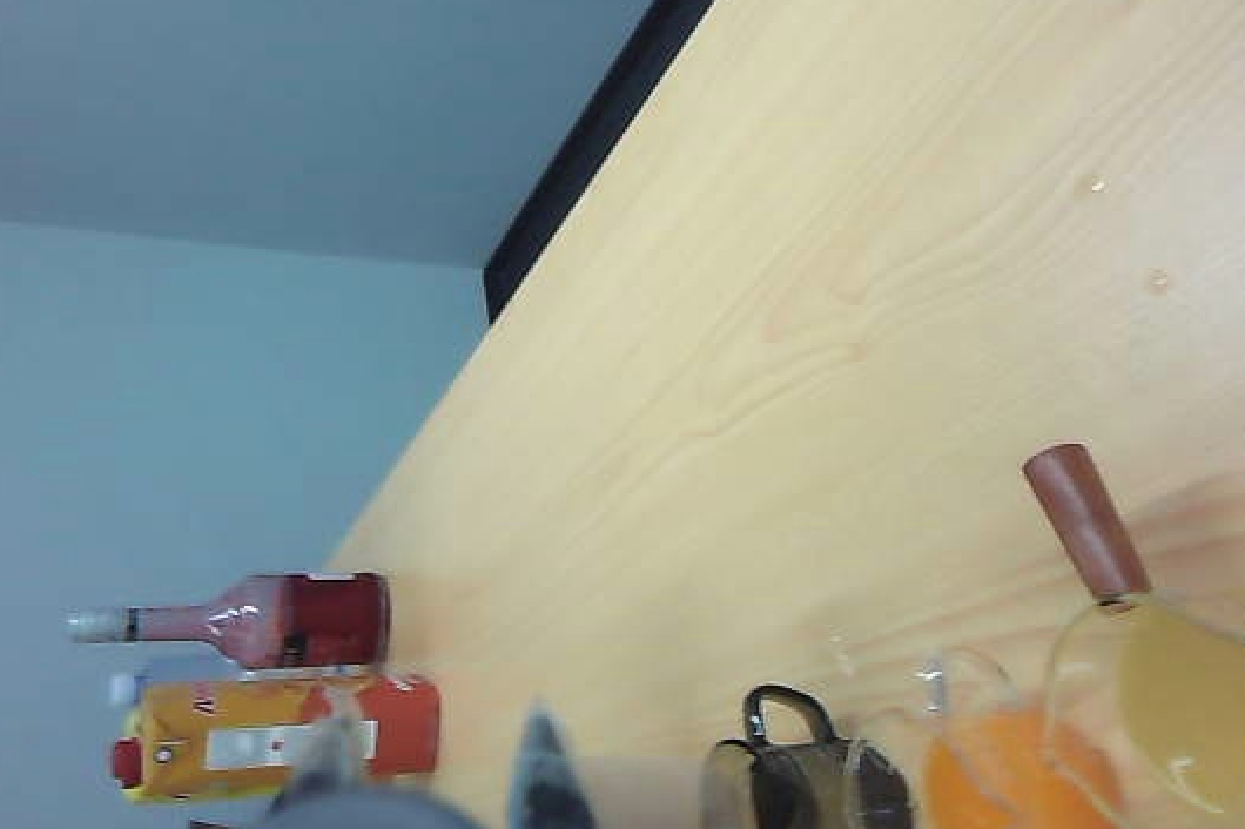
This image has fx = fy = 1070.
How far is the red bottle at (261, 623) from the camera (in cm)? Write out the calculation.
Real span ≈ 28.5 cm
Endpoints: (69, 623), (388, 623)
Apparent span = 388 - 69 = 319 px
Distance = focal length × real span / apparent span = 1070 × 28.5 / 319 = 95.6 cm
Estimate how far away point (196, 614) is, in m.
0.996
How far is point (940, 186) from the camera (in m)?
0.415
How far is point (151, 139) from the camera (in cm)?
221.6
